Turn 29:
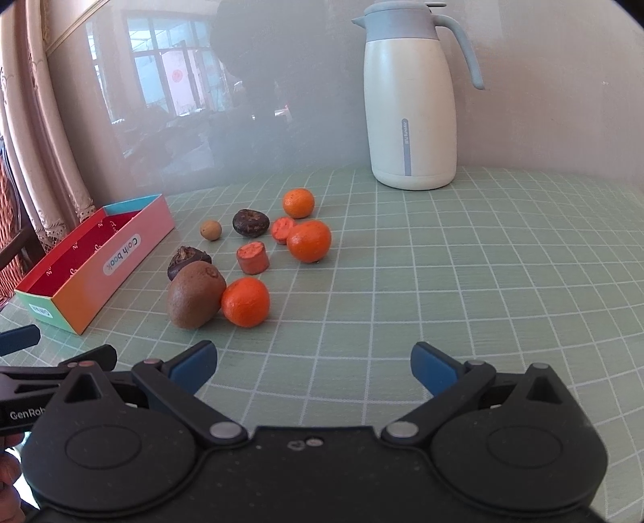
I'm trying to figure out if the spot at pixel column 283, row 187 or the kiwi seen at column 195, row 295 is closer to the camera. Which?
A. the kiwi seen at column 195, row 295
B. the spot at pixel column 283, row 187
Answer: A.
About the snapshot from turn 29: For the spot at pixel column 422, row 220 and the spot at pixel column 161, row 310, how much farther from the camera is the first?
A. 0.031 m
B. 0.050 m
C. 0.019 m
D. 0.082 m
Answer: B.
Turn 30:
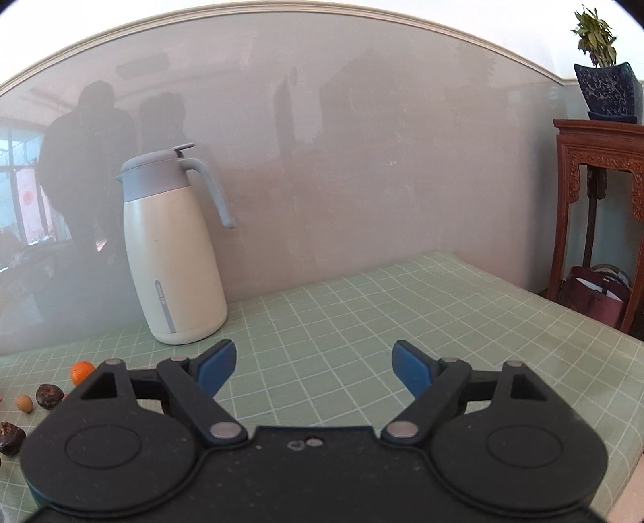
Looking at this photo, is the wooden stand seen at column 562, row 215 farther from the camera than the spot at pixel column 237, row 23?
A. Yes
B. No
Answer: A.
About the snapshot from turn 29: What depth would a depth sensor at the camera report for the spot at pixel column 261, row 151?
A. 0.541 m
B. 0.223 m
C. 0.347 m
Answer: A.
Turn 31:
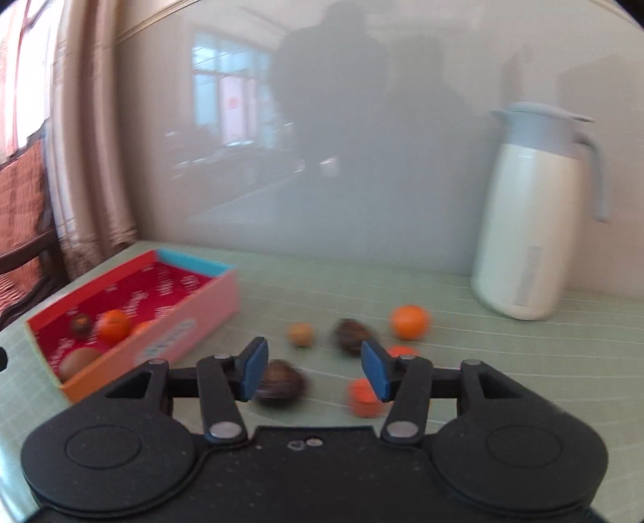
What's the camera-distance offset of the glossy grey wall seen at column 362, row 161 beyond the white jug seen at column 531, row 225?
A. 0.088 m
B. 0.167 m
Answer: B.
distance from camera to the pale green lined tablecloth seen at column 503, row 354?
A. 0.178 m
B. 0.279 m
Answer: B.
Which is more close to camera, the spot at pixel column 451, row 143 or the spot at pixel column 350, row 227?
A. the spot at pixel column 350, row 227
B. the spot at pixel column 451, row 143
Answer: B.
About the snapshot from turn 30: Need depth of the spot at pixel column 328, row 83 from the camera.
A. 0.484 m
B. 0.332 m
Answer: A.
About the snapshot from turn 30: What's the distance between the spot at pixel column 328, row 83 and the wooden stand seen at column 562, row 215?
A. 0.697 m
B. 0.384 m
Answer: A.
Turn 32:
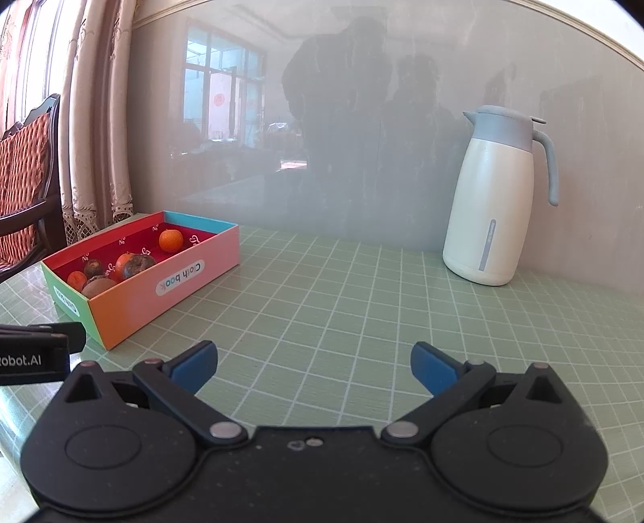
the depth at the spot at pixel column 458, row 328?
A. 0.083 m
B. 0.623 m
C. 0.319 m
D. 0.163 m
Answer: C.
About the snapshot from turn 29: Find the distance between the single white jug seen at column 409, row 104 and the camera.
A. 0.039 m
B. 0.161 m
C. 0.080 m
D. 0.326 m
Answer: D.
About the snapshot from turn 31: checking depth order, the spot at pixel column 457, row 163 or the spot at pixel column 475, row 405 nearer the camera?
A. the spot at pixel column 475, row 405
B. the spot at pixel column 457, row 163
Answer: A.
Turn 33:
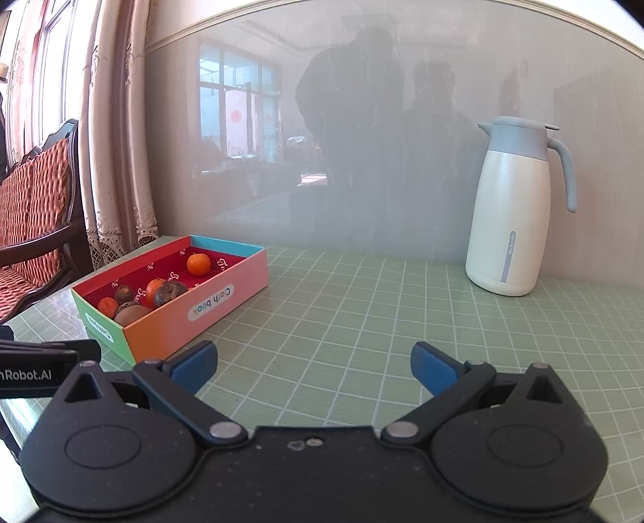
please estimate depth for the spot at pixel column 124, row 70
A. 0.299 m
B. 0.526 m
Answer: B.
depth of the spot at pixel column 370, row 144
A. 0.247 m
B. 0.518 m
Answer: B.
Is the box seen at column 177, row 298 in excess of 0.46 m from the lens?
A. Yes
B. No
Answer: B.
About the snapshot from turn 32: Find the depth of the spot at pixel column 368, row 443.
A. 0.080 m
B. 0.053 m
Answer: B.
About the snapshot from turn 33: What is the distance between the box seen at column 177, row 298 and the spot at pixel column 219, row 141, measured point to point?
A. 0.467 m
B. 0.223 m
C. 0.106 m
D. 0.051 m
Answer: A.
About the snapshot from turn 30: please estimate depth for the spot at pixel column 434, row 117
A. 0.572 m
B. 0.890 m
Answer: A.
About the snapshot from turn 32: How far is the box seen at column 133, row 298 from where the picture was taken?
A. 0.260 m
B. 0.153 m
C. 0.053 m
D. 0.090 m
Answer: A.
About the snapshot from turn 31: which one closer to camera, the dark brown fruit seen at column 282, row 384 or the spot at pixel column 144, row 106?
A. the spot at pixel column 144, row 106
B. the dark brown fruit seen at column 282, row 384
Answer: B.
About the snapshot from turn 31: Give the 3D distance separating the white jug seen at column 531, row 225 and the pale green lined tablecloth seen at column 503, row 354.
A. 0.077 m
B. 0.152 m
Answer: B.
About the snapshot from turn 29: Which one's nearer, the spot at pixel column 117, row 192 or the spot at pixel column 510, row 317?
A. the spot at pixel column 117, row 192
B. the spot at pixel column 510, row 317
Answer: B.
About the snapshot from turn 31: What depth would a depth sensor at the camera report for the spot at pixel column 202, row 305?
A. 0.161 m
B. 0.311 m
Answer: B.
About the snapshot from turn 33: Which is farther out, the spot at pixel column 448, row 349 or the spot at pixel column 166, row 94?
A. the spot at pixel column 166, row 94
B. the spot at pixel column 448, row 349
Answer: A.
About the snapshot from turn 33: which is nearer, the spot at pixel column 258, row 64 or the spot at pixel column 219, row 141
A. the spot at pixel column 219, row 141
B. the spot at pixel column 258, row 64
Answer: B.
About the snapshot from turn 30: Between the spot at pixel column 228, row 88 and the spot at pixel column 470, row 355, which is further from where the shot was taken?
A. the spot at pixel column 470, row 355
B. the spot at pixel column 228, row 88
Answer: B.
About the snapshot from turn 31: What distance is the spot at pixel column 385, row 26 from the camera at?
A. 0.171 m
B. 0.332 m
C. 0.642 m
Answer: B.
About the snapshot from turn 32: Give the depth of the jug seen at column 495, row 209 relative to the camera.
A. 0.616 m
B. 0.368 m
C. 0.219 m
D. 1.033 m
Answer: B.
